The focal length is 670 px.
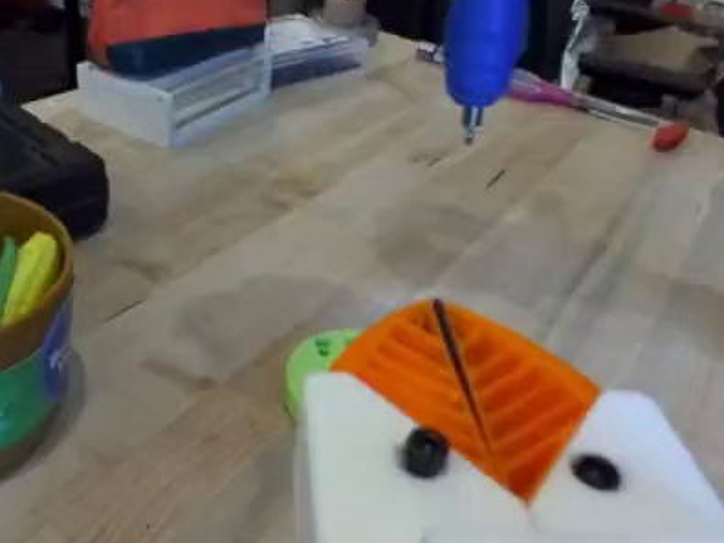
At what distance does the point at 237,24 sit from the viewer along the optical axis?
0.690 m

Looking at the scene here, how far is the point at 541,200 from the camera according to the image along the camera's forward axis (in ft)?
2.183

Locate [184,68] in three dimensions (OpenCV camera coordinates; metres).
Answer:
(-0.175, -0.199, 0.646)

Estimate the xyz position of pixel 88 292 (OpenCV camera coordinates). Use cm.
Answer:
(-18.4, 1.4, 43.0)

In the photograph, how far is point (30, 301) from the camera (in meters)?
0.290

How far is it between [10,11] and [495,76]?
143.23 inches

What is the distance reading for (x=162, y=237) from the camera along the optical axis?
19.65 inches

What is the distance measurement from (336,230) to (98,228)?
0.625 feet

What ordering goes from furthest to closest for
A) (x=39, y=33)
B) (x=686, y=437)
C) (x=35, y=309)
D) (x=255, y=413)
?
(x=39, y=33), (x=686, y=437), (x=255, y=413), (x=35, y=309)

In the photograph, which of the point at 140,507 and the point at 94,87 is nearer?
the point at 140,507

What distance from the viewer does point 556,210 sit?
2.139 ft

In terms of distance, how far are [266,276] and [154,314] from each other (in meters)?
0.092

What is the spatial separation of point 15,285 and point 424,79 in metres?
0.702

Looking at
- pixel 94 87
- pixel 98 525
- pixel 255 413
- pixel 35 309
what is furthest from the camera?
pixel 94 87

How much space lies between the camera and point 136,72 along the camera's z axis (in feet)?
1.993

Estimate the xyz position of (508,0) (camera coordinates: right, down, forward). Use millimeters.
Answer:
(66, -124, 324)

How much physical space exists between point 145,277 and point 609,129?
61.7cm

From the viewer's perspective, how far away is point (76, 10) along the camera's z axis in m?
2.589

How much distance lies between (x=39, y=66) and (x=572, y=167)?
9.317 feet

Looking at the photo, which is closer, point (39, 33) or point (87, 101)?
point (87, 101)

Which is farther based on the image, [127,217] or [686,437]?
[127,217]

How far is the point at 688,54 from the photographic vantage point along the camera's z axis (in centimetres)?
158.2

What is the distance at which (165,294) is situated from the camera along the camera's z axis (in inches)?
17.48
